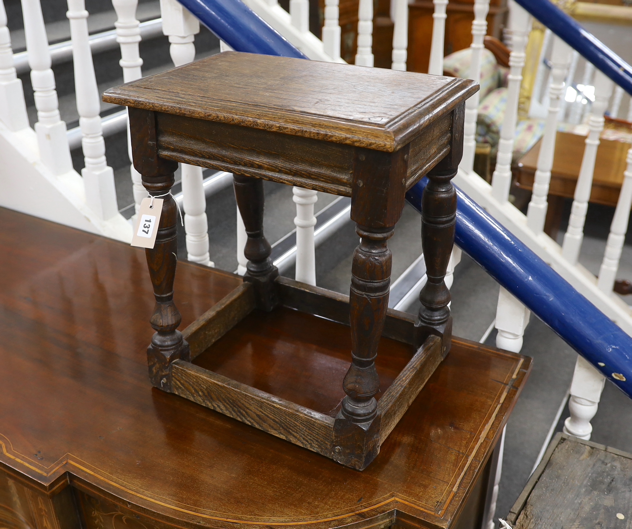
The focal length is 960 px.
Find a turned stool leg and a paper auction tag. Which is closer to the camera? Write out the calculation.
Turned stool leg: pixel (368, 300), depth ≈ 114.4 cm
Paper auction tag: pixel (147, 223), depth ≈ 127.3 cm
Comparison: 114.4 < 127.3
Closer to the camera: turned stool leg
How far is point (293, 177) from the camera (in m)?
1.148
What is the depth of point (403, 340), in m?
1.500
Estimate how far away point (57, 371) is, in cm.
145.1
